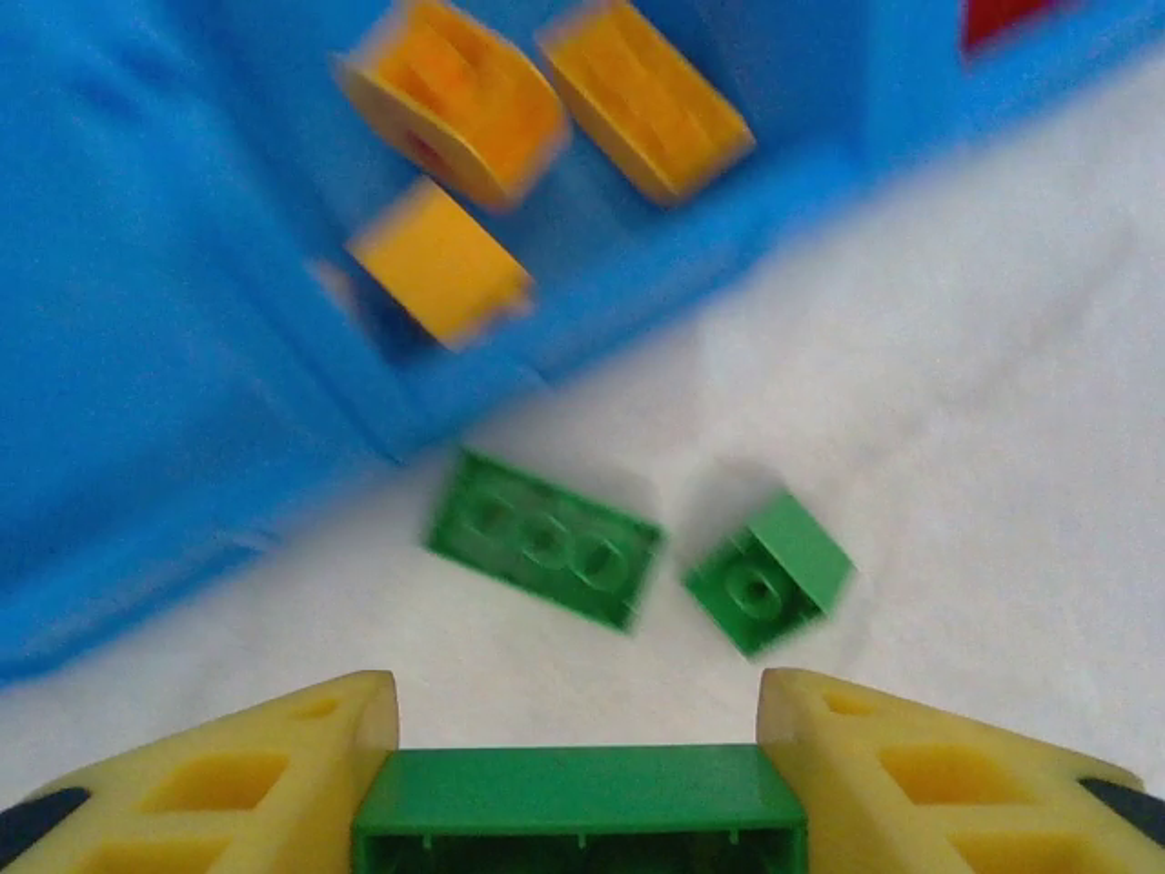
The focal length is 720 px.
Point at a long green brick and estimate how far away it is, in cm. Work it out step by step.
Position in the image: (545, 538)
Endpoints: (442, 497), (644, 580)
Span in pixels = sqrt((644 - 442)**2 + (580 - 497)**2) = 218 px
Real span ~ 6.1 cm
Distance = focal length * real span / span in pixels = 720 * 6.1 / 218 = 20.1 cm
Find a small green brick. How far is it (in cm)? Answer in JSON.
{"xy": [769, 572], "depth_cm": 19.4}
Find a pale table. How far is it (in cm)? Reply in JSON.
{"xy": [983, 365], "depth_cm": 22.8}
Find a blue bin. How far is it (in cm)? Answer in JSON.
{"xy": [164, 530], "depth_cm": 16.6}
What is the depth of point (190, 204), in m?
0.13
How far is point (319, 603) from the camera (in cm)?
21.8
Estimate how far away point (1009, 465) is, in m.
0.22
